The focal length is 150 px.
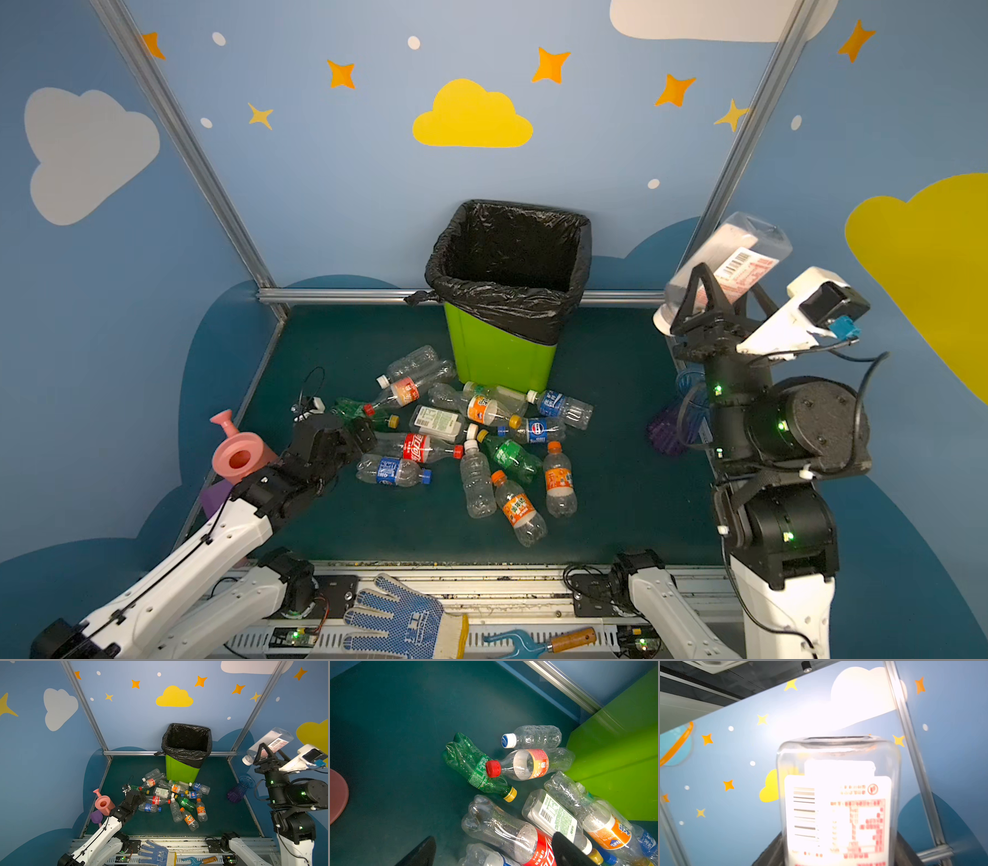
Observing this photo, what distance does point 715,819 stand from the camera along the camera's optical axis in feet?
2.51

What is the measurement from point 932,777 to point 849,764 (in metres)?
0.64

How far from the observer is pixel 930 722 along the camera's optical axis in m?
0.45

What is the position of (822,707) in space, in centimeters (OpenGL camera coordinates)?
(-0.7, 22.3, -61.4)

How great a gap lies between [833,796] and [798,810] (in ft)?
0.06

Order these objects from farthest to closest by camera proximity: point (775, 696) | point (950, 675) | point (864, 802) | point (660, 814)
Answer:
1. point (660, 814)
2. point (775, 696)
3. point (950, 675)
4. point (864, 802)

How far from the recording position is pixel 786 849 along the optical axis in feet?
0.27

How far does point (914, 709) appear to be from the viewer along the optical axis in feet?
1.70

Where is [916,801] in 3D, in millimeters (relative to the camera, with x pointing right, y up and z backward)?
(410, -156, -636)

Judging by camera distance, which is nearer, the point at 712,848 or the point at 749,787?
the point at 749,787

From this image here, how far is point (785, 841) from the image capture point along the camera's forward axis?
0.08 m

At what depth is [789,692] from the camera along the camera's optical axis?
0.62 m

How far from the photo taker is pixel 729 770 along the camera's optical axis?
2.344 ft

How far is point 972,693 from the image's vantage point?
289mm

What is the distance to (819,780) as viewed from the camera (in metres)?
0.07

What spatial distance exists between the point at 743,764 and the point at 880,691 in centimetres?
67.5

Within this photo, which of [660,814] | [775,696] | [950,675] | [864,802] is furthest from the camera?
[660,814]

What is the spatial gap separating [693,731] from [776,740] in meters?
0.39

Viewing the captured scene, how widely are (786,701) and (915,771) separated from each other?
620mm

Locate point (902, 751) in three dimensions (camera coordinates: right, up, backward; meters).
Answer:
(0.339, 0.049, -0.607)

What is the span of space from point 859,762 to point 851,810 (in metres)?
0.02

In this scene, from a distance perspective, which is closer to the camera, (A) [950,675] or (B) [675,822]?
(A) [950,675]

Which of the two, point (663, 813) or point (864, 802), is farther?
point (663, 813)
